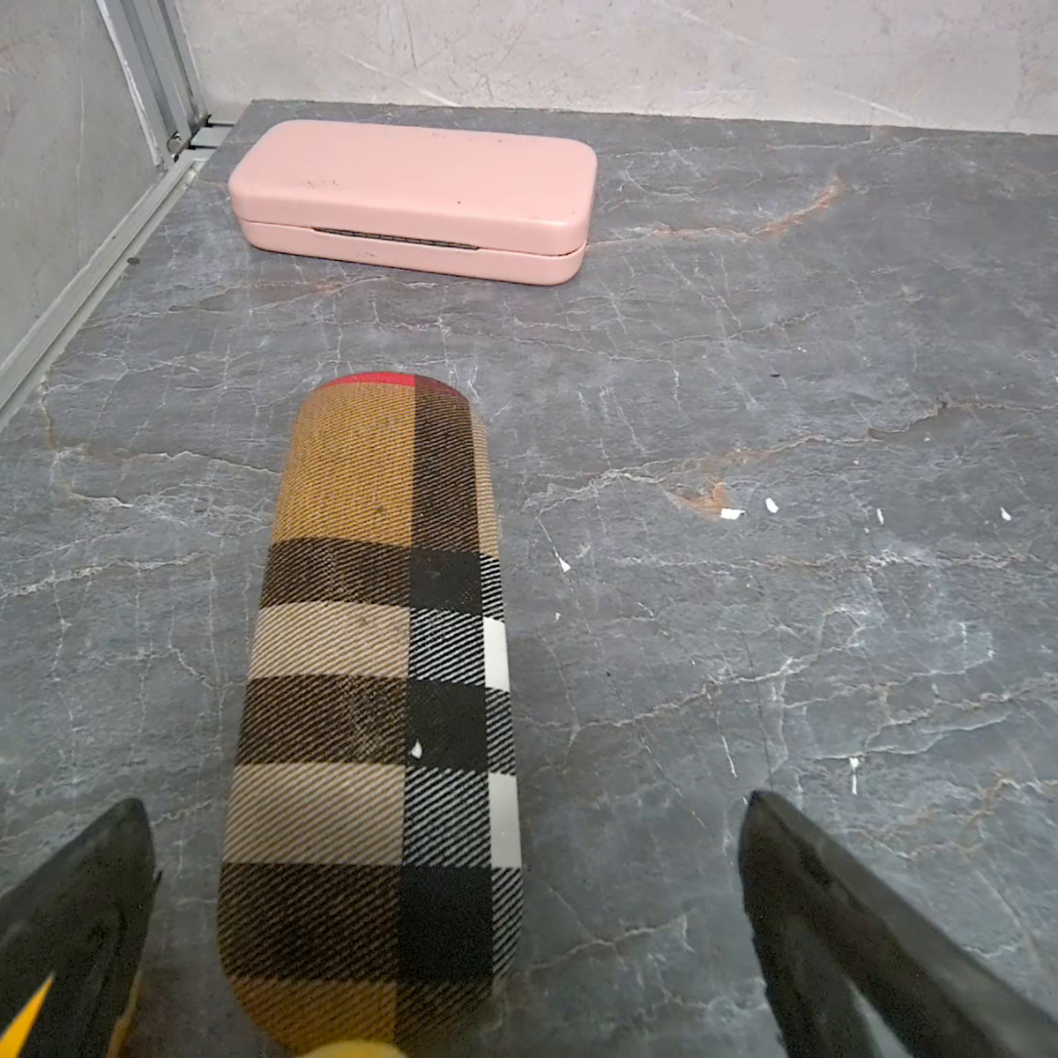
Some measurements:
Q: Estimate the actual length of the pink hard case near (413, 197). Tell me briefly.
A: It comes to about 15.9 cm.
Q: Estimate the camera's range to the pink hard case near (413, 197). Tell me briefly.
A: Its depth is about 24.9 cm.
